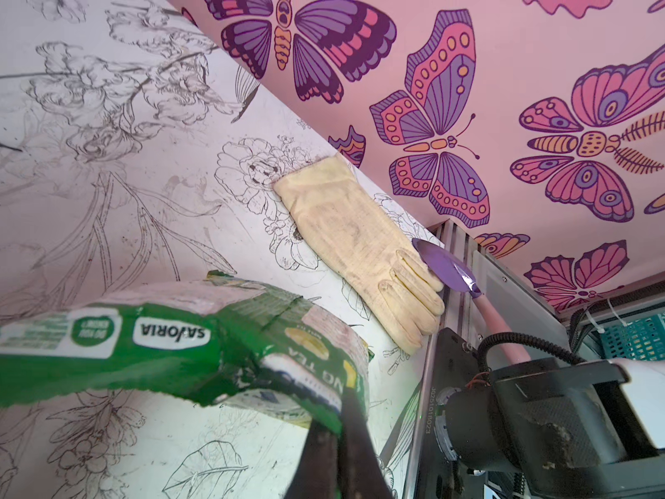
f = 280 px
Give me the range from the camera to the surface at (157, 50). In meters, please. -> Maybe 0.34 m.
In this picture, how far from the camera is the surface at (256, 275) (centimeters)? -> Somewhere near 27 cm.
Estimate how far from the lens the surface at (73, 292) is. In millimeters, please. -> The depth is 200 mm.
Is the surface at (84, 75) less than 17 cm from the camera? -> No.
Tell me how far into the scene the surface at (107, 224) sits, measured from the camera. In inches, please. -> Approximately 9 in.
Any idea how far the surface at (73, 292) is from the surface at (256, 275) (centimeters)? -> My estimate is 13 cm.
